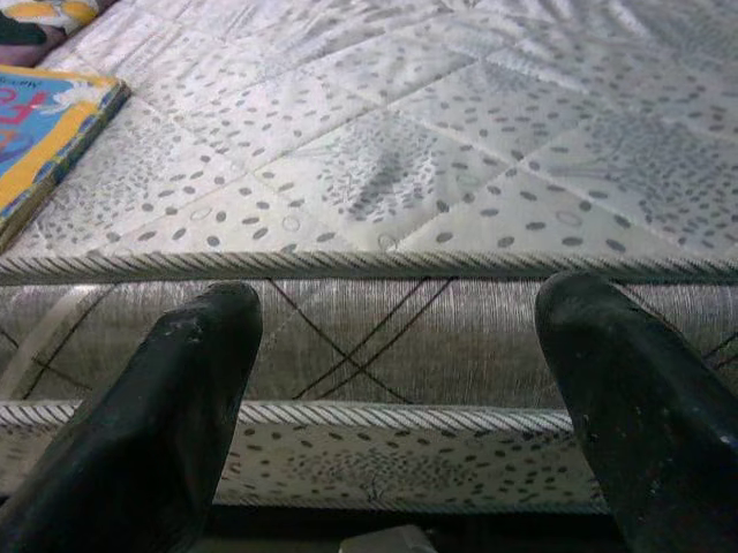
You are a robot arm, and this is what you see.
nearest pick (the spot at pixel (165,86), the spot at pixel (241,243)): the spot at pixel (241,243)
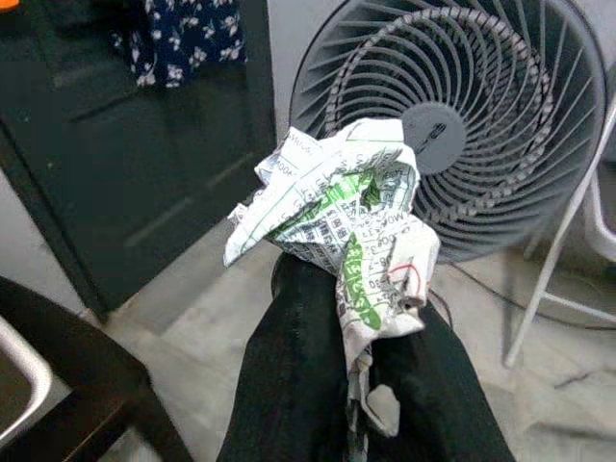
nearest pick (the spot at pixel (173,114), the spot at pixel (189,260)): the spot at pixel (173,114)
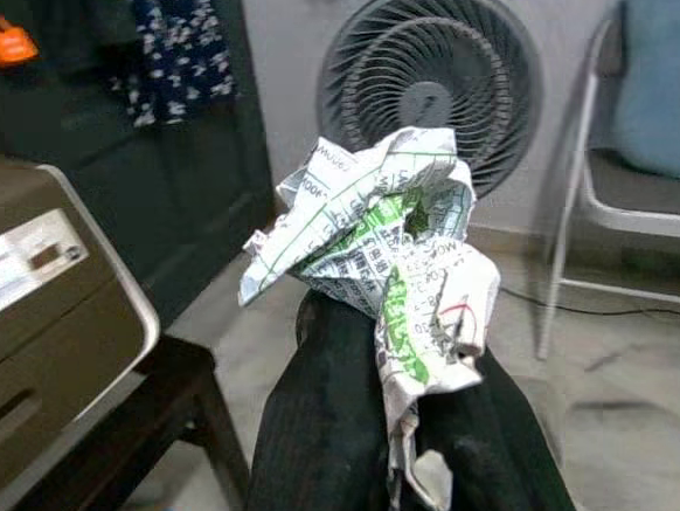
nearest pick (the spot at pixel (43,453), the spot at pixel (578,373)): the spot at pixel (43,453)
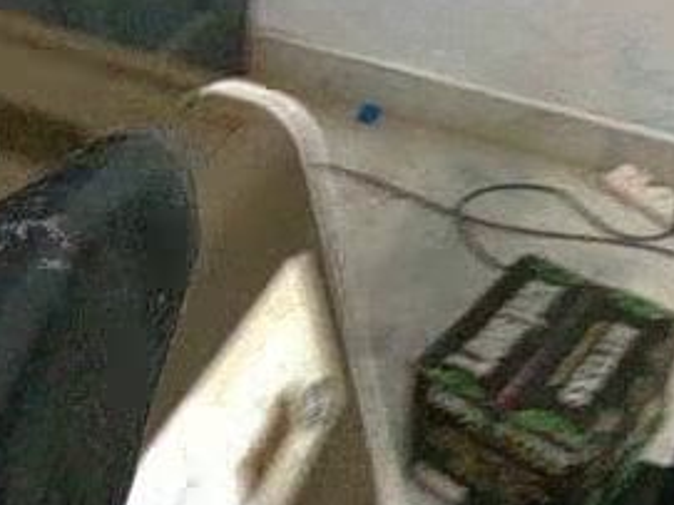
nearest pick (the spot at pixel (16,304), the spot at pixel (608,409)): the spot at pixel (16,304)
